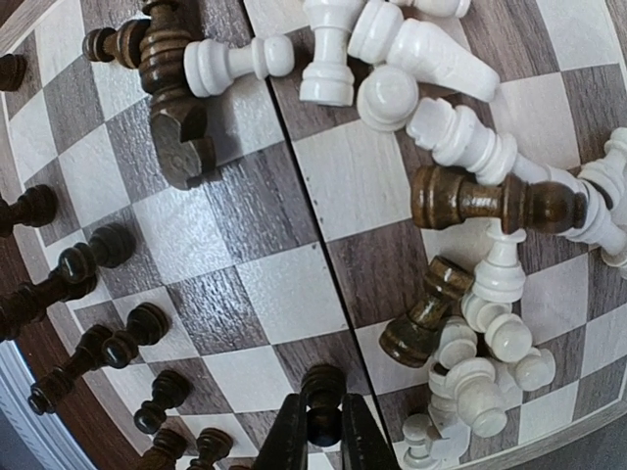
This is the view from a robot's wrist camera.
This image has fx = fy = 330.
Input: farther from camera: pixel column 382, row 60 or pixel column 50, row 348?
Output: pixel column 50, row 348
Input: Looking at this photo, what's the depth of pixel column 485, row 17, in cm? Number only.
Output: 7.5
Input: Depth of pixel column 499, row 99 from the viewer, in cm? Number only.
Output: 8.1
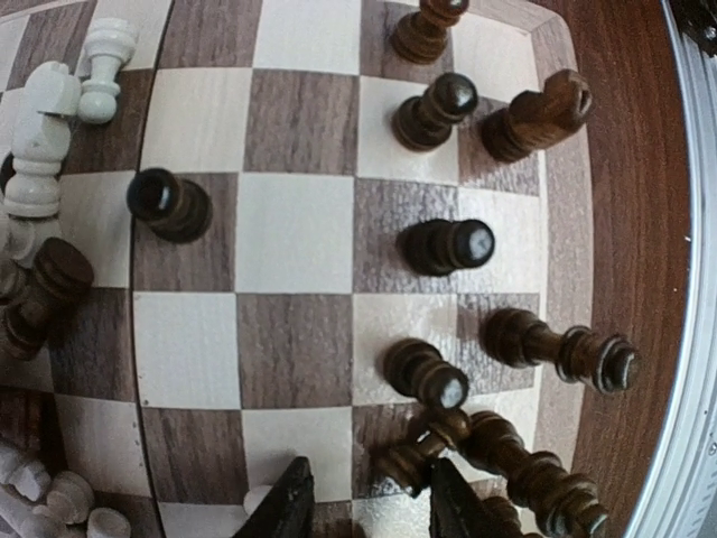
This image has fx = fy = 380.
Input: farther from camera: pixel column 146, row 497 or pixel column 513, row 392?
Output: pixel column 513, row 392
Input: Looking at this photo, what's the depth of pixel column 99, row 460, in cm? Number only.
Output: 8.1
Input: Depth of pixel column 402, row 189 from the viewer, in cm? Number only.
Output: 10.0
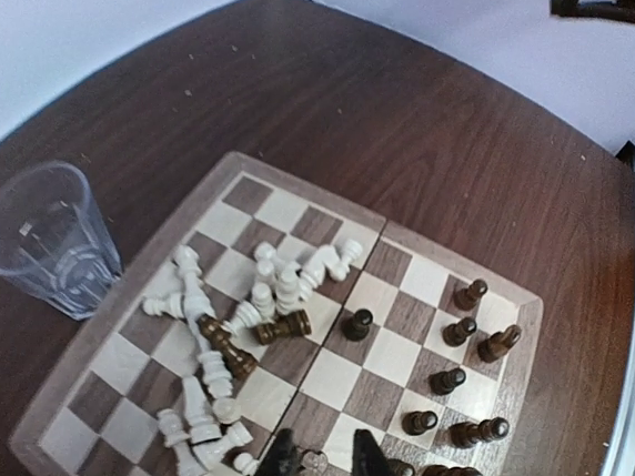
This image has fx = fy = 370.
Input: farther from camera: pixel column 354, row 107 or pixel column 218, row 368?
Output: pixel column 354, row 107
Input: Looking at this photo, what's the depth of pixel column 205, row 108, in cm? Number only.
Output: 37.5
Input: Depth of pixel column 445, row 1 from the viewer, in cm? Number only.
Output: 48.1
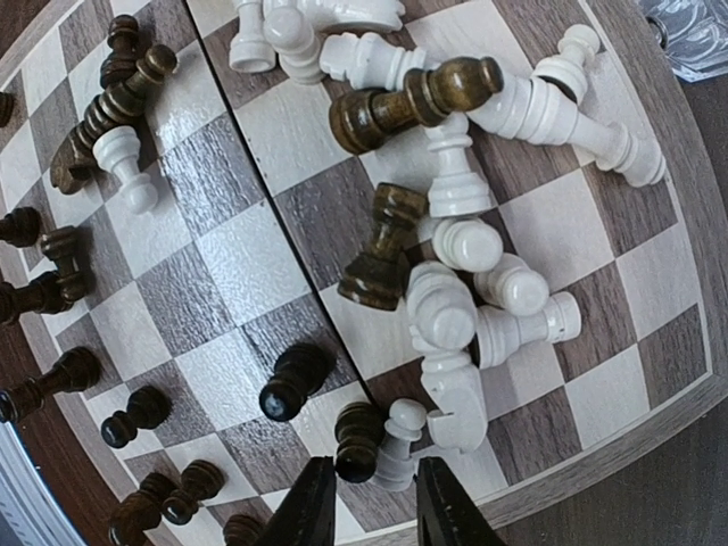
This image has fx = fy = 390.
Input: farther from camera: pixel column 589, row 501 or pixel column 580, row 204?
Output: pixel column 589, row 501
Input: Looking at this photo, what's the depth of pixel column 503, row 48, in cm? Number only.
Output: 9.8
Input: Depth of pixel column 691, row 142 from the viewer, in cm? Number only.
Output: 9.6
